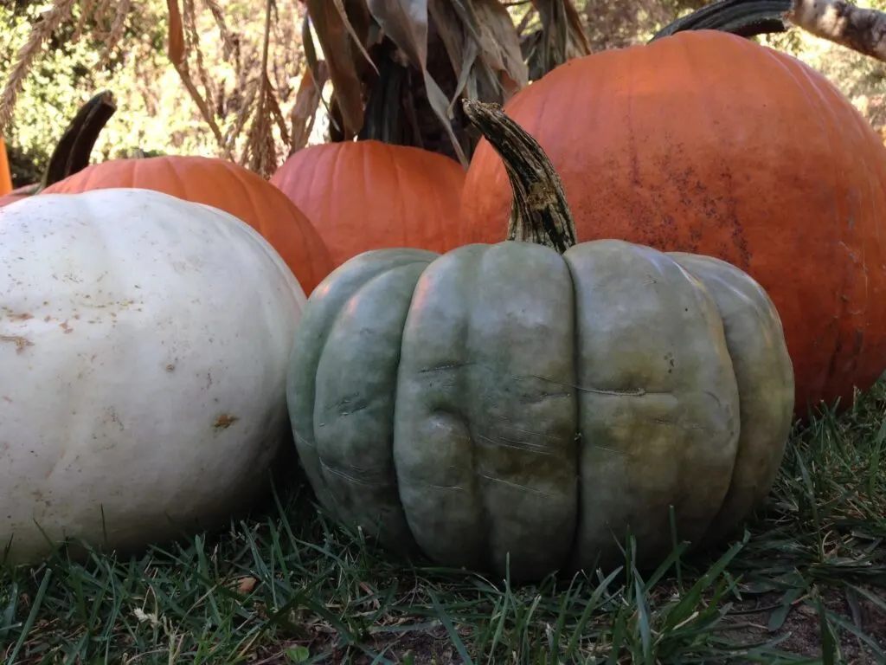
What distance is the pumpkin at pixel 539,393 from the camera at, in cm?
~63.7 centimetres.
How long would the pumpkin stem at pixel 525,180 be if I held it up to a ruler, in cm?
~10.8 centimetres.
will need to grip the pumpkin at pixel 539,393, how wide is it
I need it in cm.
~28.4 centimetres.
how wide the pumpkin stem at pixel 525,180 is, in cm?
~2.9 centimetres.
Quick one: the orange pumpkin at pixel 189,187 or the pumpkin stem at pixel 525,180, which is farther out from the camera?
The orange pumpkin.
